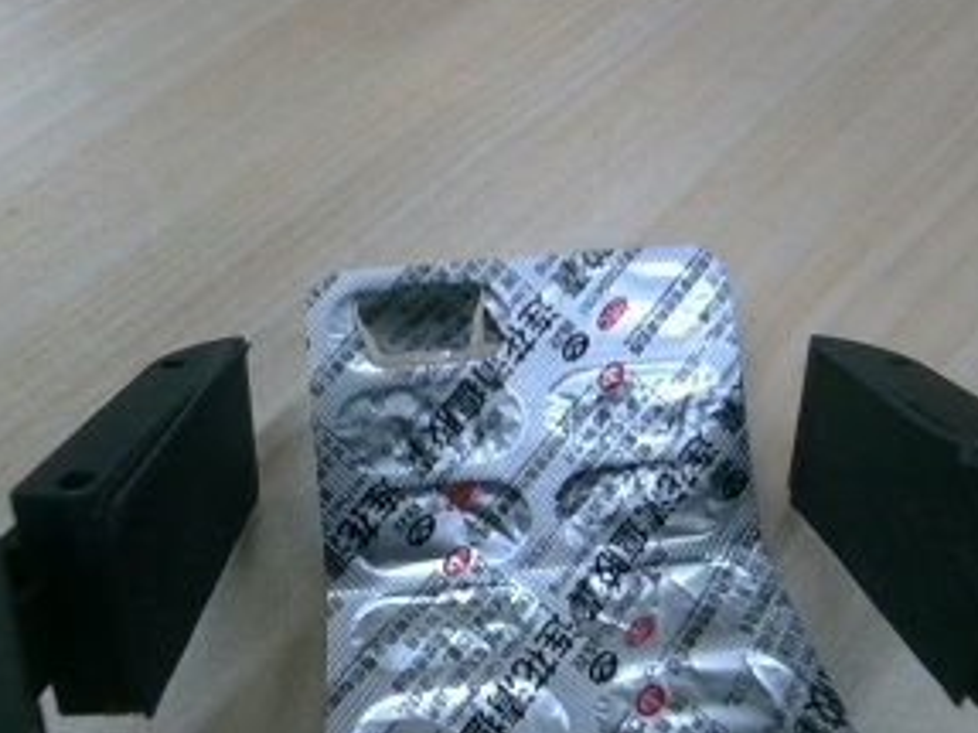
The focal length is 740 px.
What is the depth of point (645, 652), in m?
0.09
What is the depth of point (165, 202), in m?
0.12
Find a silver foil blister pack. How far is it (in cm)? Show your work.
Location: (540, 502)
Edges: (321, 514), (750, 492)
Span in the image = sqrt((750 - 321)**2 + (514 - 492)**2) = 430 px
True span ~ 5.5 cm
Depth = focal length * true span / span in the image = 740 * 5.5 / 430 = 9.5 cm
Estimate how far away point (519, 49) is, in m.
0.14
